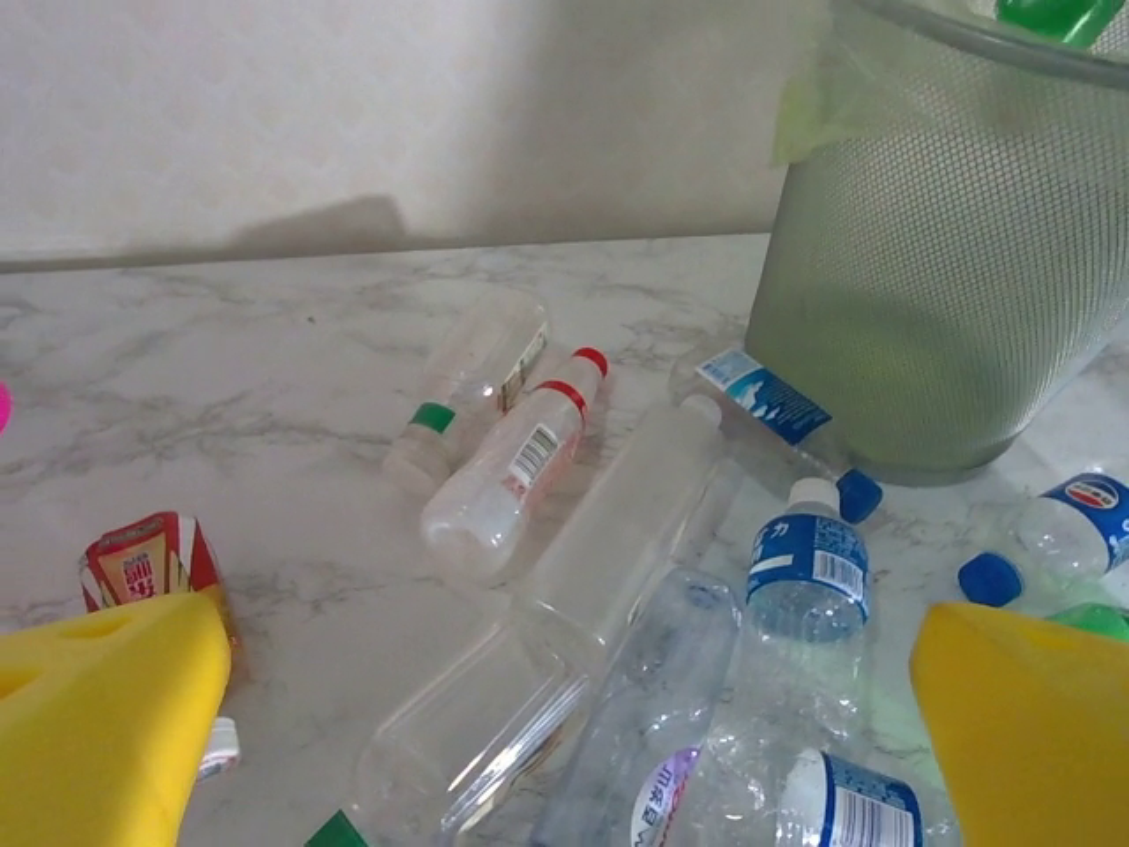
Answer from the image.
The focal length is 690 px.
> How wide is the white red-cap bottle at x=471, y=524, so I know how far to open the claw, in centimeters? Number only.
5
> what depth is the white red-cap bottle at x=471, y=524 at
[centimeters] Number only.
37
